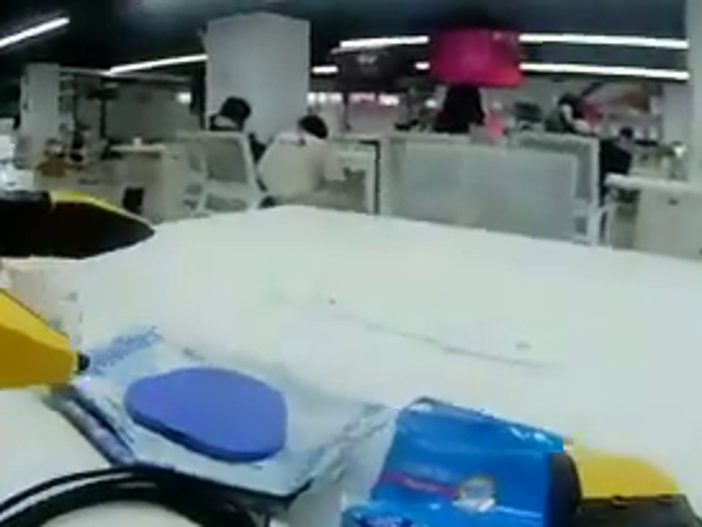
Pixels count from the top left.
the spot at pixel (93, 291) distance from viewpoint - 57cm
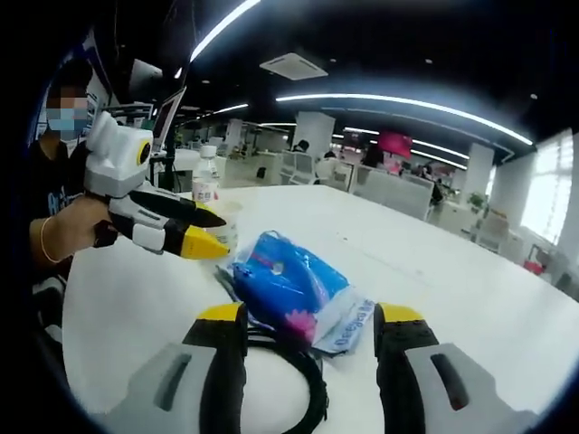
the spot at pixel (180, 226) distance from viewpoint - 15cm
